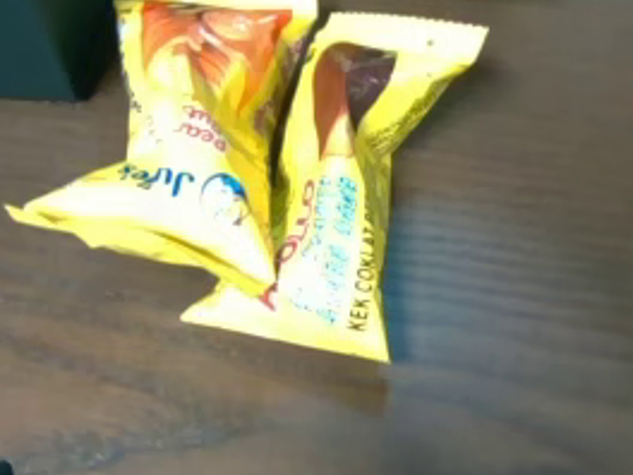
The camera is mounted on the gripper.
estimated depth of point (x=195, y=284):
217 millimeters.
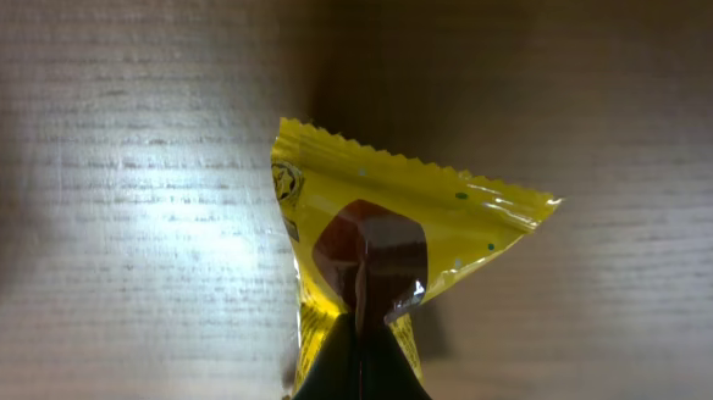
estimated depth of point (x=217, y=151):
98 millimeters.
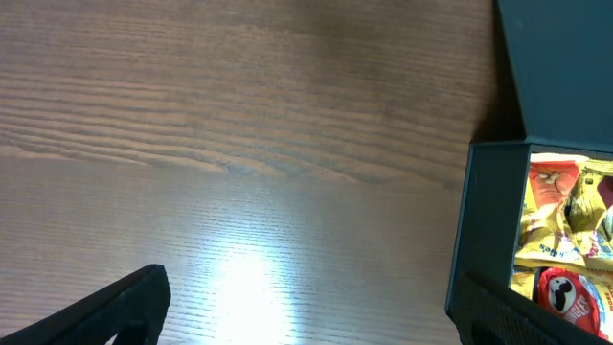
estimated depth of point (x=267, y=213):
316 millimeters.
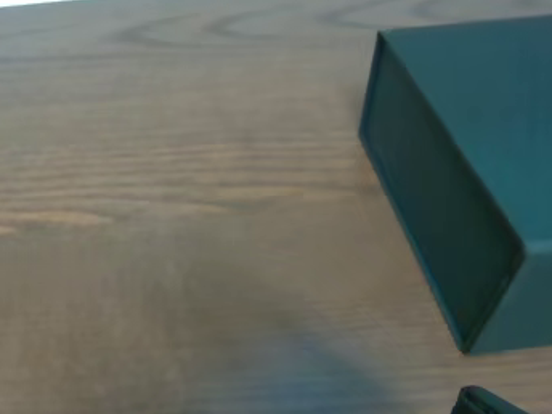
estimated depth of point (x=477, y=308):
254 millimeters.
